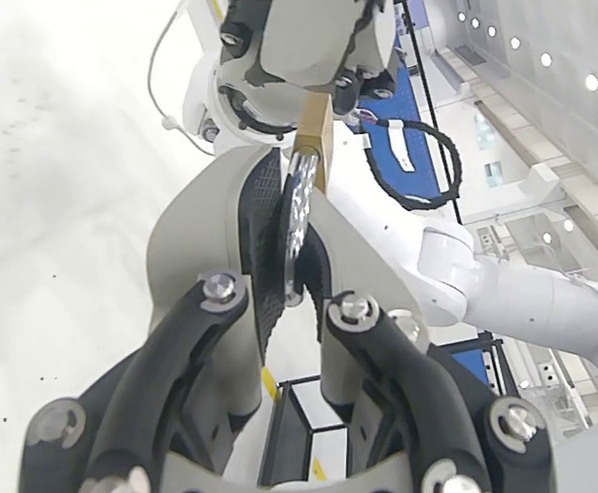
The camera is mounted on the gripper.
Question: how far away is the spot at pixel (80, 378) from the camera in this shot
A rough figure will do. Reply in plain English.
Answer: The distance between the lens and the spot at pixel (80, 378) is 0.3 m.

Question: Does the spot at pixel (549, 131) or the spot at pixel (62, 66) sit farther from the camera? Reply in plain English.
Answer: Of the pair the spot at pixel (549, 131) and the spot at pixel (62, 66), the one farther out is the spot at pixel (549, 131).

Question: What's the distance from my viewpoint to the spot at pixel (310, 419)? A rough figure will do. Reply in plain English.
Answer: The spot at pixel (310, 419) appears at a camera distance of 3.0 m.

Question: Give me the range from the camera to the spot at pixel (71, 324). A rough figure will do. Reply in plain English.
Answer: The z-distance from the camera to the spot at pixel (71, 324) is 0.3 m.

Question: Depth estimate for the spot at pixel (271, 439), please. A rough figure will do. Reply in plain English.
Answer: In this image, the depth of the spot at pixel (271, 439) is roughly 2.3 m.

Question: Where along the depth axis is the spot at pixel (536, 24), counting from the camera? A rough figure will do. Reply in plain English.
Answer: From where the picture was taken, the spot at pixel (536, 24) is about 7.9 m away.

